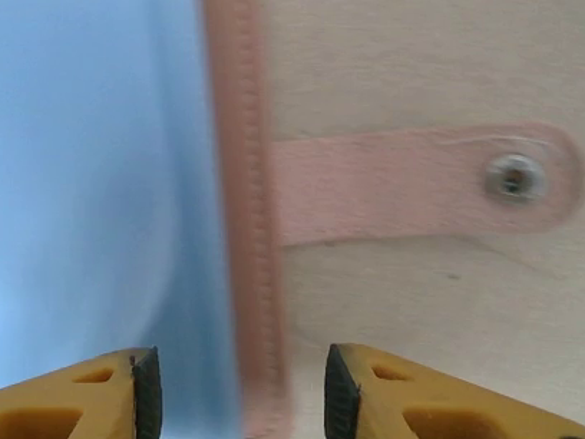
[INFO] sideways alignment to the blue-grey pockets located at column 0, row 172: left: 4.5 cm
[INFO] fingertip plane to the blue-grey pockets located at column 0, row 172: 2.3 cm
